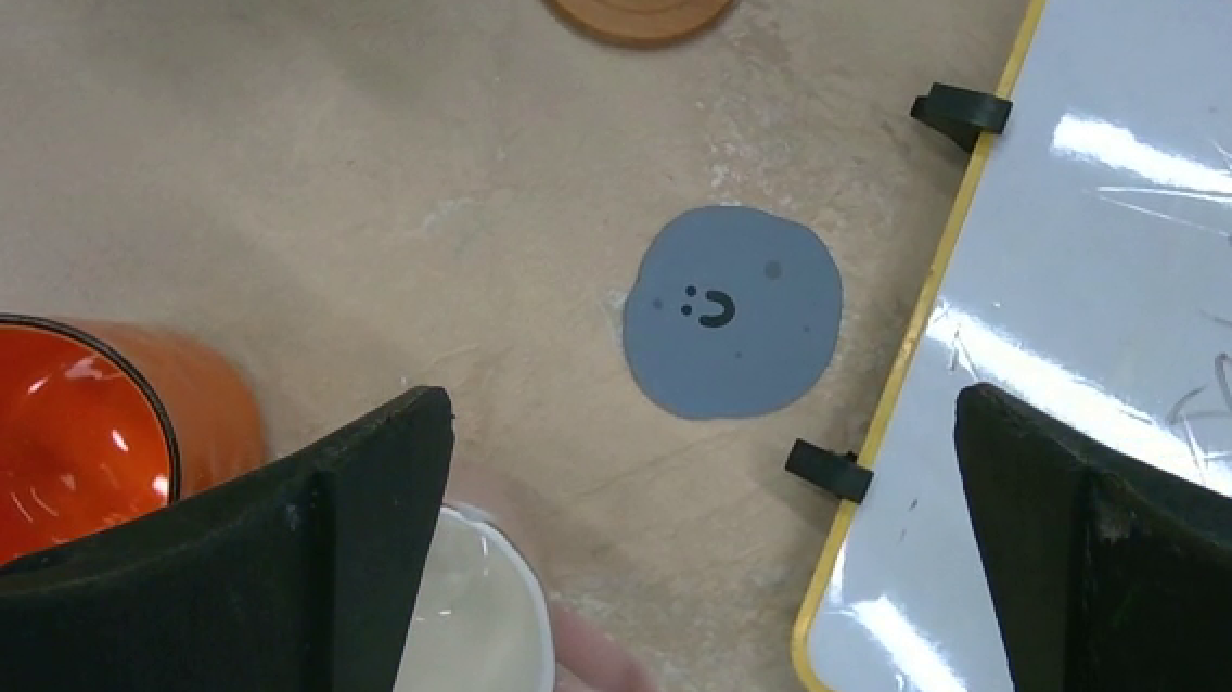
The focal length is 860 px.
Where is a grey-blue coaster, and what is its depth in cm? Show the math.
Pixel: (734, 304)
Endpoints: (625, 312), (840, 312)
Size in pixels = 840 − 625 = 215 px
Actual size ≈ 8.6 cm
Distance from the camera = focal length × actual size ÷ size in pixels = 860 × 8.6 ÷ 215 = 34.4 cm
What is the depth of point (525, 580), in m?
0.207
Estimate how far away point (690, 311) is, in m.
0.330
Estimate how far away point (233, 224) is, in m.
0.298
